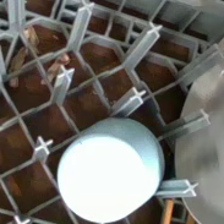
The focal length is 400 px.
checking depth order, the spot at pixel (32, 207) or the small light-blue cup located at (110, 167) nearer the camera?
small light-blue cup located at (110, 167)

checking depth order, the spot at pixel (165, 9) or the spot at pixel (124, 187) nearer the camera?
spot at pixel (124, 187)

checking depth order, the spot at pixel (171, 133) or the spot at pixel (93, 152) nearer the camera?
spot at pixel (93, 152)

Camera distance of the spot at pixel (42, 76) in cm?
36.7

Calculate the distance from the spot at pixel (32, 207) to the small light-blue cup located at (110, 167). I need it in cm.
12.0

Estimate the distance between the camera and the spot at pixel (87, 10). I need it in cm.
32.8

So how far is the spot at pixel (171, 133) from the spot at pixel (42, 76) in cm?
12.9

